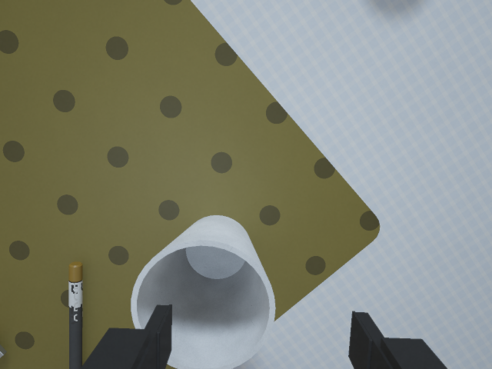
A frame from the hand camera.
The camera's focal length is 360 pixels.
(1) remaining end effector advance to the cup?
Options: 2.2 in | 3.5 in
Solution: 3.5 in
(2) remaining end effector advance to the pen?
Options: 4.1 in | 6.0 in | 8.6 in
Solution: 4.1 in
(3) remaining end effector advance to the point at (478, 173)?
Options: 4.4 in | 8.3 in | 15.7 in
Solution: 4.4 in
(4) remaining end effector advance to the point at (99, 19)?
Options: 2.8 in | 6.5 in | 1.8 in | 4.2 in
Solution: 4.2 in
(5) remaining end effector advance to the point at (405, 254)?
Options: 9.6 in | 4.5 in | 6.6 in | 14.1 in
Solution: 4.5 in
